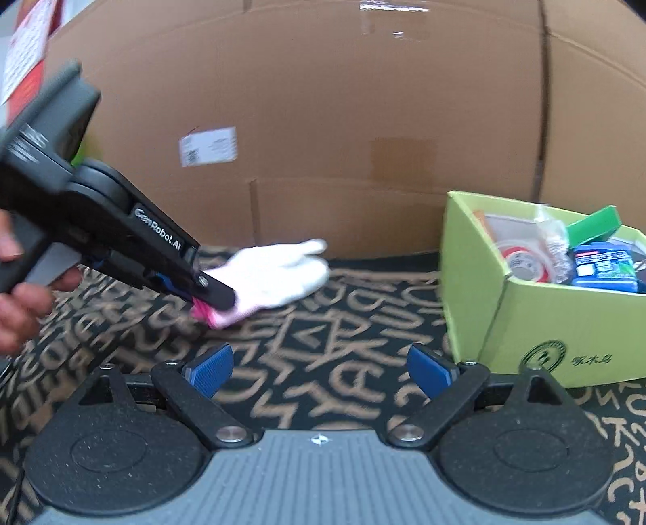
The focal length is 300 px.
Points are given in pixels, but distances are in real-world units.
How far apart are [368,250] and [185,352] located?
0.23 meters

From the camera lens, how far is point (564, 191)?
0.839ft

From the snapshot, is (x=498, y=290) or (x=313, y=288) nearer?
(x=498, y=290)

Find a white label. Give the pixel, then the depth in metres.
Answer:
(208, 145), 0.337 metres

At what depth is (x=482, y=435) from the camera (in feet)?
0.16

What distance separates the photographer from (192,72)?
29.3cm

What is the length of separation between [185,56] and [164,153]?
14.1cm

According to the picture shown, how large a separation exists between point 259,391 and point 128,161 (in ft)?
1.35

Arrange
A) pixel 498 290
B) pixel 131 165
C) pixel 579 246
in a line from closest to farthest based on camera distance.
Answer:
pixel 498 290 < pixel 579 246 < pixel 131 165

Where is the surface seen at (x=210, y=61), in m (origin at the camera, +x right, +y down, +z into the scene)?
(-0.137, -0.260, 0.282)

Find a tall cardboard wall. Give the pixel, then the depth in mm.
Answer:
(323, 121), 297 mm

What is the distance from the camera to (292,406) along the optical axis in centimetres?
17.0

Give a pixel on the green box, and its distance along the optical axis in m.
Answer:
(525, 323), 0.131 m

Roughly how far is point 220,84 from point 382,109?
195 millimetres

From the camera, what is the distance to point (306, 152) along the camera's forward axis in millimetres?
318

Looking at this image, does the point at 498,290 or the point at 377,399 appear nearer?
the point at 498,290

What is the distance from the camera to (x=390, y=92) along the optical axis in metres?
0.27

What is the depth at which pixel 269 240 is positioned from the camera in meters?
0.38

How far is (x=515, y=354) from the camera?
142mm

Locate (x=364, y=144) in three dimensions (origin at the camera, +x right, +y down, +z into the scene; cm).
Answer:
(4.6, -13.9, 30.0)
